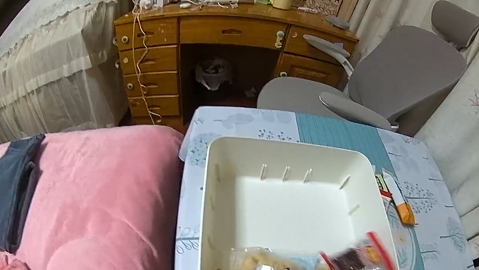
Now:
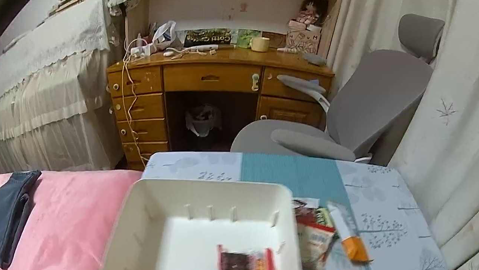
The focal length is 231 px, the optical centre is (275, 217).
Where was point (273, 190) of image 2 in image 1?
[350, 156]
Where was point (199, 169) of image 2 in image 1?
[256, 127]
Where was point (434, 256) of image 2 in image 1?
[456, 225]
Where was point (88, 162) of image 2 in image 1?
[90, 120]
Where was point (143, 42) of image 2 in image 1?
out of view
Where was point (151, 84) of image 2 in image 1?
[165, 36]
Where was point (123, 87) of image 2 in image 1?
[133, 39]
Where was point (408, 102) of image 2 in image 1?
[441, 86]
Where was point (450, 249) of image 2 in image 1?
[469, 221]
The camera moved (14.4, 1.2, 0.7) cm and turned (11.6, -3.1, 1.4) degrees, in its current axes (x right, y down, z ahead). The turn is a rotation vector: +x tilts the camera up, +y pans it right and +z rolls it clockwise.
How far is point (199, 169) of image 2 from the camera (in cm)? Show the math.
Same point in image 1: (256, 127)
Lens distortion: too large to triangulate
Depth by eye ~ 46.1 cm
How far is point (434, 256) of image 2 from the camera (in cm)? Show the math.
Same point in image 1: (456, 225)
Lens distortion: too large to triangulate
Depth by eye ~ 41.7 cm
